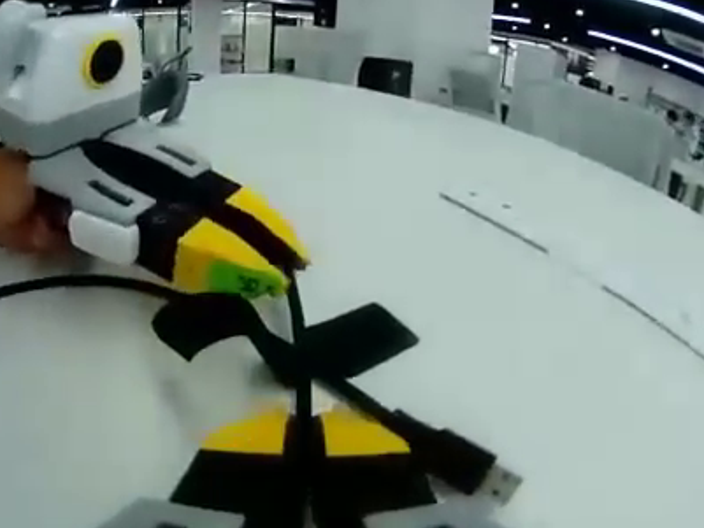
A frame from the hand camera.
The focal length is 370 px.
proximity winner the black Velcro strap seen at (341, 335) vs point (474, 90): the black Velcro strap seen at (341, 335)
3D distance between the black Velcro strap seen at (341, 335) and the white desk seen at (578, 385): 5 in
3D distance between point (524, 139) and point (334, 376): 30 in
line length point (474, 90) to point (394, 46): 30 in
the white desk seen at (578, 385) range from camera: 6 in
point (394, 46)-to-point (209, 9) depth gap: 76 in
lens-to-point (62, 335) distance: 5 in
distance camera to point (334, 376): 6 in
